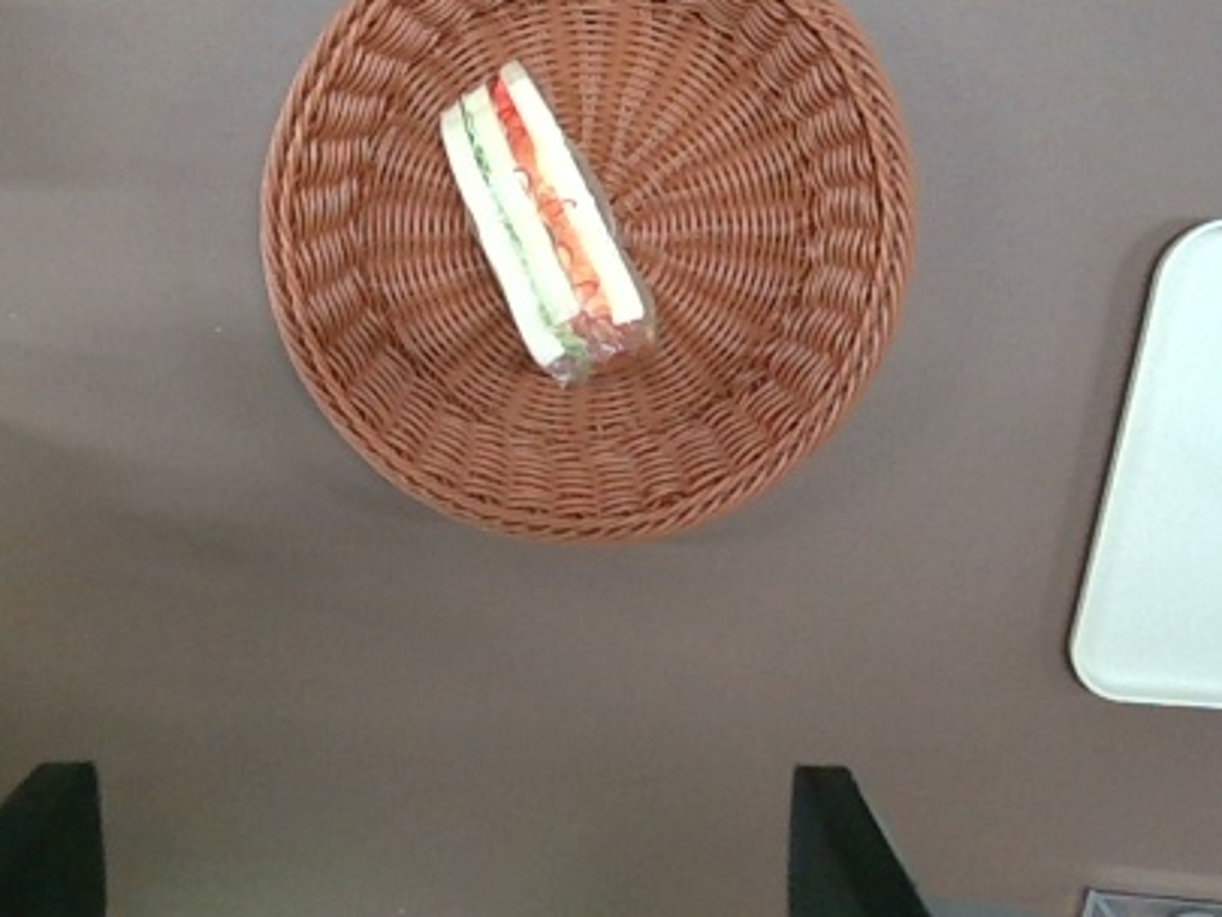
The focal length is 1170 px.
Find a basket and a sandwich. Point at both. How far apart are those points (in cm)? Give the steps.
Basket: at (776, 393), depth ≈ 56.9 cm
Sandwich: at (541, 227), depth ≈ 48.2 cm
Difference across the image ≈ 13.2 cm
Depth difference = 56.9 − 48.2 = 8.7 cm
Total distance = √(difference across the image² + depth difference²) = √(13.2² + 8.7²) = 15.8 cm
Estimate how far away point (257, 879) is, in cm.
67.3
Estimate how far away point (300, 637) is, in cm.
63.5
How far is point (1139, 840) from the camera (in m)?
0.674
